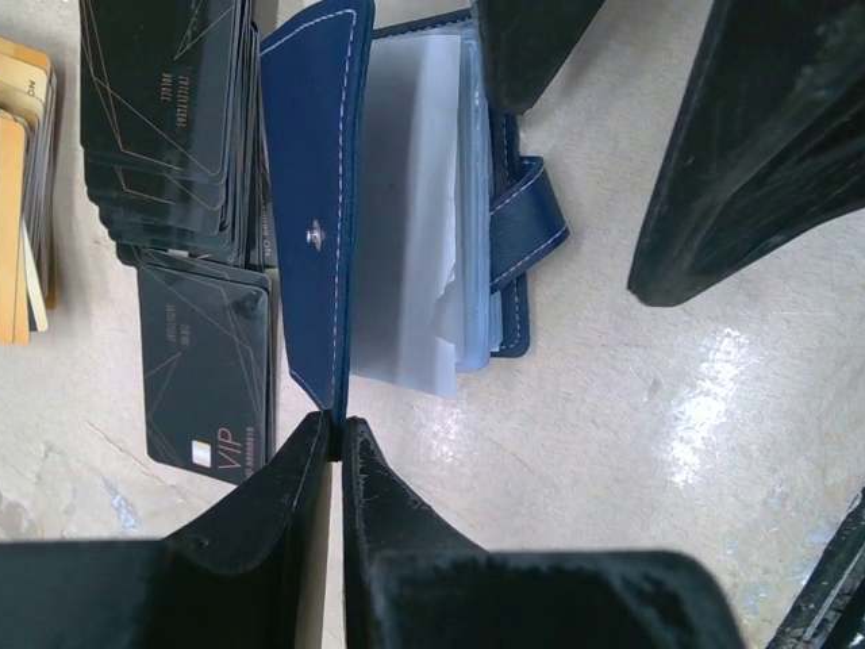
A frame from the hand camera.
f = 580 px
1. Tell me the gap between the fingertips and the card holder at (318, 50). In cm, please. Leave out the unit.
8.8
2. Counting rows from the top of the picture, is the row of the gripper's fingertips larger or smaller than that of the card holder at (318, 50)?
larger
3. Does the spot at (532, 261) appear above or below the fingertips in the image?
above
